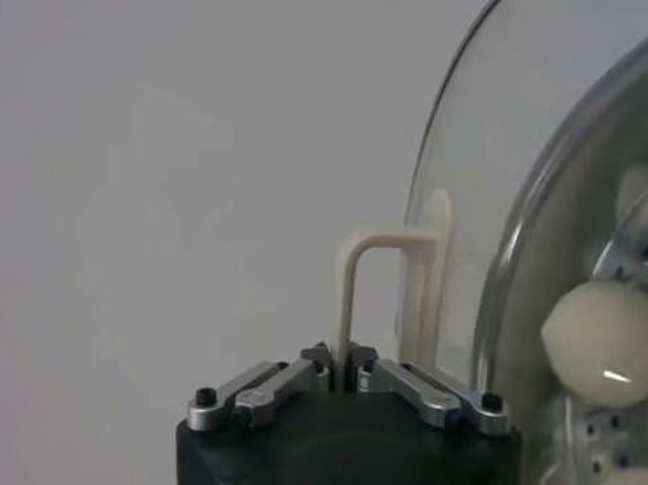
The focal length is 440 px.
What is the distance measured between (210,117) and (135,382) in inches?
12.90

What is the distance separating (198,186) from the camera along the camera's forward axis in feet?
1.59

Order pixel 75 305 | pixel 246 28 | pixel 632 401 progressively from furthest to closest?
pixel 75 305 → pixel 246 28 → pixel 632 401

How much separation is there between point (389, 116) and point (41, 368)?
1.672 feet

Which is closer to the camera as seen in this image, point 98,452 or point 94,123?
point 94,123

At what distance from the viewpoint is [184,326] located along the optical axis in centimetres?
50.8

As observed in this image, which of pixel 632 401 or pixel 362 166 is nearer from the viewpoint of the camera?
pixel 632 401

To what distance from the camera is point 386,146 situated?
48.2 cm

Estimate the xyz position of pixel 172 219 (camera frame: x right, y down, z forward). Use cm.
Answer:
(-17.2, -2.6, 49.0)

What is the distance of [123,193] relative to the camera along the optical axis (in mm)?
486

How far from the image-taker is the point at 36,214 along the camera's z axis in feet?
1.62

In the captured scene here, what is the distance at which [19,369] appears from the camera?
1.706 feet

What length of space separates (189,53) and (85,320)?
1.082 feet

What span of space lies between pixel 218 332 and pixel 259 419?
1.250ft

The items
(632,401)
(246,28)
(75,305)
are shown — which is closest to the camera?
(632,401)

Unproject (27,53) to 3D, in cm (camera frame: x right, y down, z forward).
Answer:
(-32.7, -20.8, 47.0)

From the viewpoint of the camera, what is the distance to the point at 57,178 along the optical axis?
1.601ft

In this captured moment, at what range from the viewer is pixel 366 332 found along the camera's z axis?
0.52 m

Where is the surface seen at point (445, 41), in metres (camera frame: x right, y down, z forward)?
(0.131, -0.217, 0.469)

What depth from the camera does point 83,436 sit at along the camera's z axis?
0.53m

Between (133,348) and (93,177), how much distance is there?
0.672 ft

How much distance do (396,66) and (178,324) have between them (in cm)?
38.3
